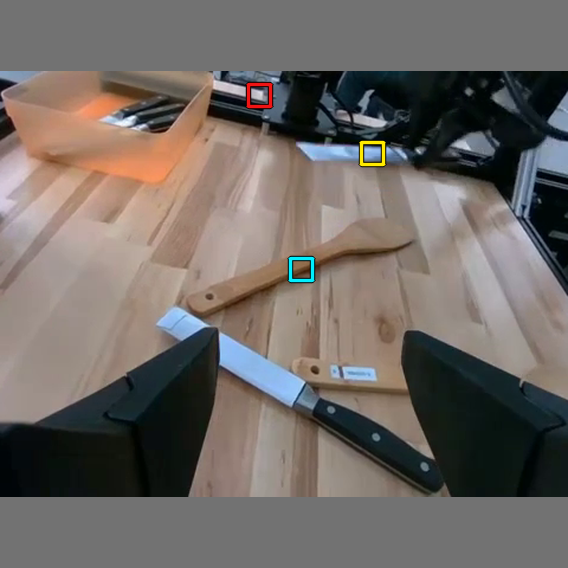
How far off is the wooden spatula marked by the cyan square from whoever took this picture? about 0.396 meters
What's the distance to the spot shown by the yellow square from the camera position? about 0.673 meters
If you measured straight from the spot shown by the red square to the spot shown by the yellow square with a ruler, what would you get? about 0.249 meters
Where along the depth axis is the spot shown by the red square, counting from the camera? about 0.735 meters
